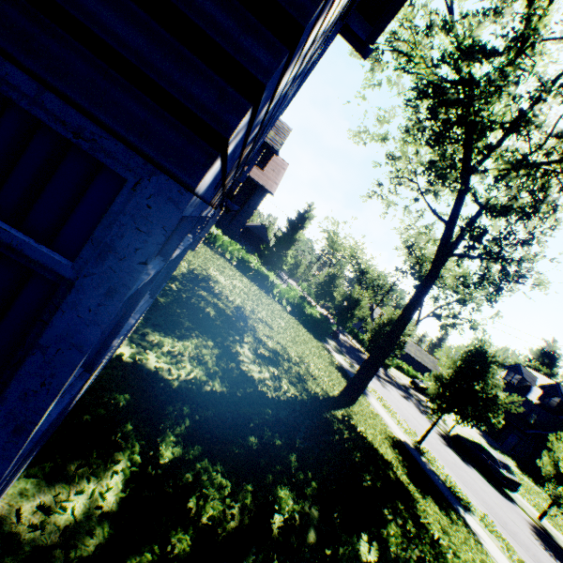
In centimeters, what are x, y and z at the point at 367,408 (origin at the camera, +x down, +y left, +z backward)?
(681, -458, -1610)

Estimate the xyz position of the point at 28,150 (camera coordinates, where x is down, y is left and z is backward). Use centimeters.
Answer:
(-56, 109, -127)

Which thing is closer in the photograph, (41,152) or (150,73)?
(150,73)

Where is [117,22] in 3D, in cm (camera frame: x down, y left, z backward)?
(-90, 57, -104)

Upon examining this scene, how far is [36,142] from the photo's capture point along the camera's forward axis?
1.28 metres

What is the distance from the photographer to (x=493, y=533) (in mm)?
11974

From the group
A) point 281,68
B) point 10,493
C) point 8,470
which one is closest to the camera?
point 281,68

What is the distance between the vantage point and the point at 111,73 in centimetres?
106

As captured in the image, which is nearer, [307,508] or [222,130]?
[222,130]

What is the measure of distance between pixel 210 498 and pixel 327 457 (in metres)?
3.61

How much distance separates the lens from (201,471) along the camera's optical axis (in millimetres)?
3733

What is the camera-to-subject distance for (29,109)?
1.04 meters

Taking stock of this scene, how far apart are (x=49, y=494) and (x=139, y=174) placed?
2.88 meters

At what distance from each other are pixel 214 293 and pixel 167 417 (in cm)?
785

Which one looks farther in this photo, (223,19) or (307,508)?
(307,508)

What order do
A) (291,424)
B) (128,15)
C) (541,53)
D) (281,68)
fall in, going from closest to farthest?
(128,15), (281,68), (291,424), (541,53)

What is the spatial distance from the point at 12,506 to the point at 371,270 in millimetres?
57416

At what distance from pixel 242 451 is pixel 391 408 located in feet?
63.1

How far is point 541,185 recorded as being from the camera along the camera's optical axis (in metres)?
13.2

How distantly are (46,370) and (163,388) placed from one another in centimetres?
365

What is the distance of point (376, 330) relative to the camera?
24.6 metres

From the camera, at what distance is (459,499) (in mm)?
13075

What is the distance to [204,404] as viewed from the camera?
15.7 feet
